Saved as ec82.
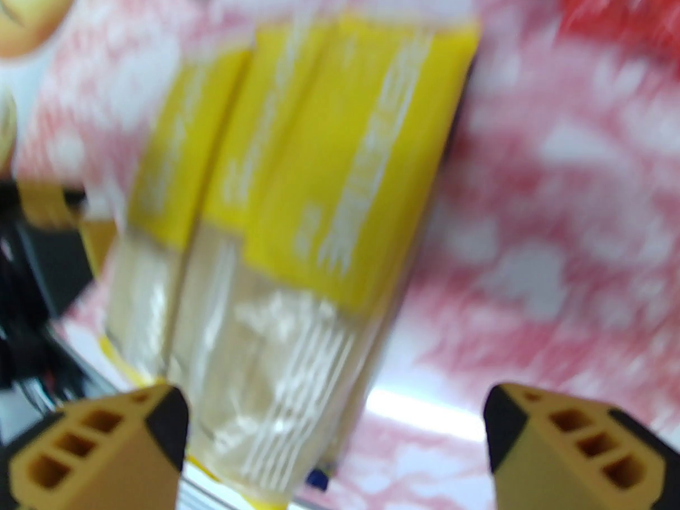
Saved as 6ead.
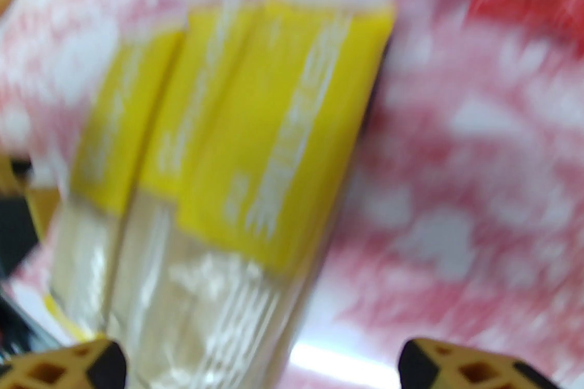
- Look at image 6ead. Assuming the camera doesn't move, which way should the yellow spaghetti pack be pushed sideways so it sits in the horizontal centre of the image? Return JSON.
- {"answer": "right"}
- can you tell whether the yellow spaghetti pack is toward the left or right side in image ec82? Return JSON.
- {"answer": "left"}
